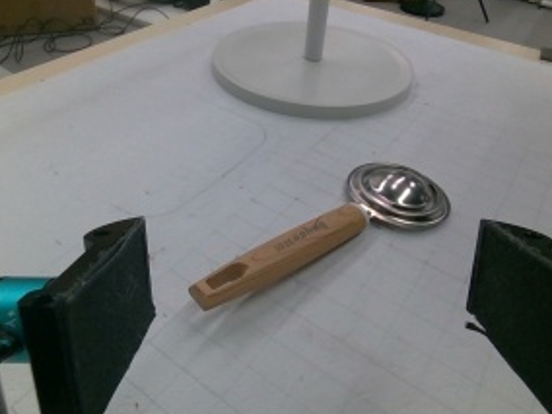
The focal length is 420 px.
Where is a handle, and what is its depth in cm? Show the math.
Pixel: (284, 255)
Endpoints: (270, 240), (288, 275)
Size in the image = √((288 - 270)² + (275 - 240)²) = 39 px
Real size ≈ 2.1 cm
Distance = focal length · real size / size in the image = 420 · 2.1 / 39 = 22.6 cm
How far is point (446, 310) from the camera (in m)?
0.234
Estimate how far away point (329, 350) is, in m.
0.212
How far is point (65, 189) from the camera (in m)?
0.290
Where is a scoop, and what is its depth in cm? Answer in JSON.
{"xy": [397, 197], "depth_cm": 29.1}
